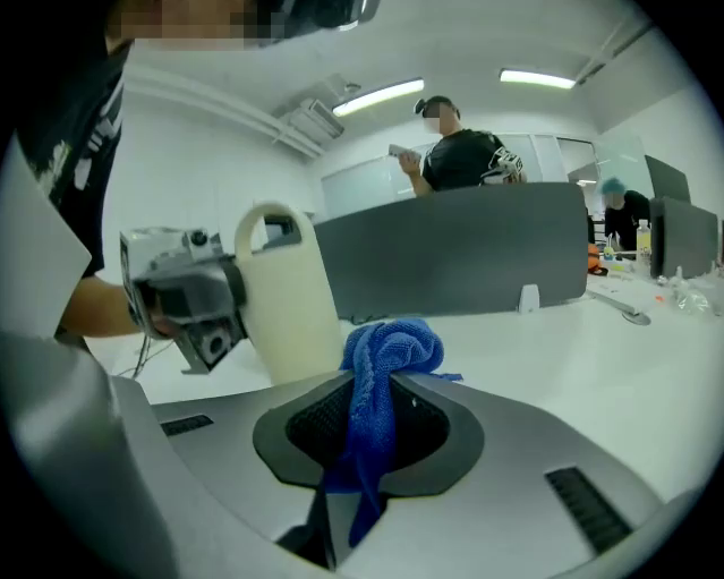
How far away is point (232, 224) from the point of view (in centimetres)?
156.2

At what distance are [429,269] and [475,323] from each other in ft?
0.462

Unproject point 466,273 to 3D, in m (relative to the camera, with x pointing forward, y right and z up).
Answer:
(0.308, 0.207, 0.032)

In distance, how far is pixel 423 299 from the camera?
360 millimetres

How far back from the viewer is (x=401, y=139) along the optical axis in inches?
75.40

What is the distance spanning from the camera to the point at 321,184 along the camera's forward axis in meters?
2.531

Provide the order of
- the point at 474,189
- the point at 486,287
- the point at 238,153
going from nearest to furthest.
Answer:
1. the point at 474,189
2. the point at 486,287
3. the point at 238,153

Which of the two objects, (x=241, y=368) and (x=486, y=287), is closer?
(x=486, y=287)

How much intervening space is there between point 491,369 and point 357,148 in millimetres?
2981

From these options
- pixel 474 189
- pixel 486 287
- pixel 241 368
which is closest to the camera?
pixel 474 189

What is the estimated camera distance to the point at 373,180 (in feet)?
7.410

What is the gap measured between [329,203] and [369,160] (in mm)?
921

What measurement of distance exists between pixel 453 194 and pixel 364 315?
13.14 inches

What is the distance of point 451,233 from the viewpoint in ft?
0.960

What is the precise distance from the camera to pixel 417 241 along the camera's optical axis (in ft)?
1.051

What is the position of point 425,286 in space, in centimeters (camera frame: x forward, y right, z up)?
(34.7, 13.3, 0.7)

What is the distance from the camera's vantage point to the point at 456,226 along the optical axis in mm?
284

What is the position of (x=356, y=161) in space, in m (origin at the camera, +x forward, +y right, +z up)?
(2.233, -0.101, 1.924)

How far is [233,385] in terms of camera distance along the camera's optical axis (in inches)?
12.09

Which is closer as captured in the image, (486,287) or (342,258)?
(486,287)

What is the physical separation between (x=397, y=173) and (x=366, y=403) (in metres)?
2.686

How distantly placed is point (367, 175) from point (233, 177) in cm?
177.3

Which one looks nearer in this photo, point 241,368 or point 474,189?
point 474,189
